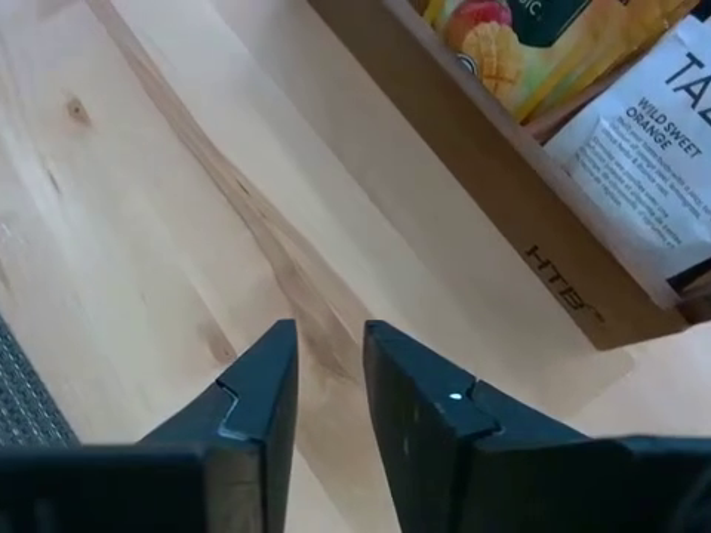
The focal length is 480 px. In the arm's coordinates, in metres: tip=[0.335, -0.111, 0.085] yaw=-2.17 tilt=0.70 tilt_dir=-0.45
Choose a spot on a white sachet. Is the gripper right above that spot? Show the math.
White sachet: at (680, 120)
Spot straight below the gripper: (348, 385)
Gap right in the picture ≈ 0.109 m
Gap up in the picture ≈ 0.074 m
Picture right, in the arm's axes = (cos(yaw), sin(yaw)) = (cos(-2.17), sin(-2.17)) = (-0.564, -0.826)
Picture up, in the arm's axes = (-sin(yaw), cos(yaw)) = (0.826, -0.564)
Move = gap right × picture right + gap up × picture up = 0.109 × (-0.564, -0.826) + 0.074 × (0.826, -0.564) = (0.000, -0.132) m
Target = tip + move = (0.335, -0.111) + (0.000, -0.132) = (0.335, -0.243) m
Distance to move = √(0.000² + (-0.132)²) = 0.132 m
Lined up (within 0.02 m)? 0.132 ≥ 0.02, so no
